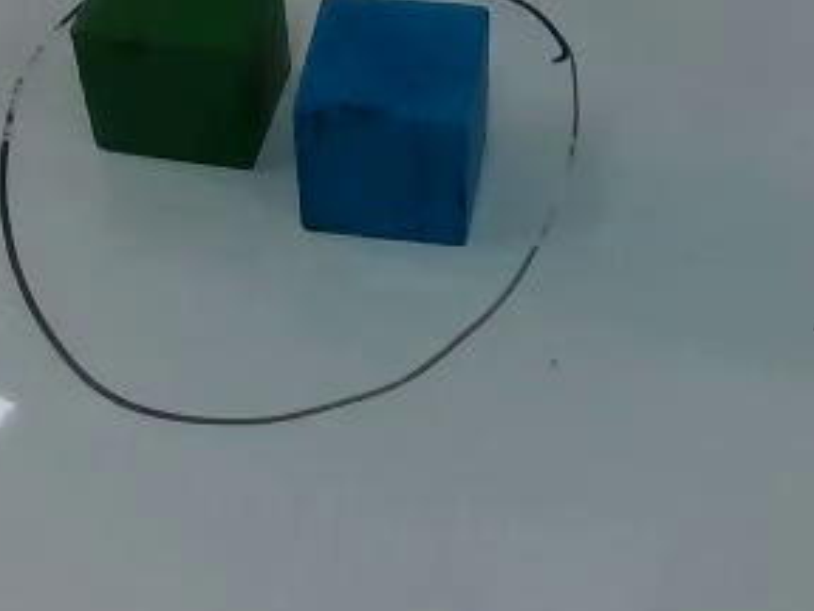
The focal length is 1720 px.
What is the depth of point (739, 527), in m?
0.438
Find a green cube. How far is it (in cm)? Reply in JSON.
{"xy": [185, 12], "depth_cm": 49.6}
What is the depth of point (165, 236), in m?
0.509
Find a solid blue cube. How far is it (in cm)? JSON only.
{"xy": [391, 103], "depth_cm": 46.7}
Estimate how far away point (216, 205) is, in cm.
51.7
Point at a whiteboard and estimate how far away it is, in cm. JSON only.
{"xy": [781, 456], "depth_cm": 45.2}
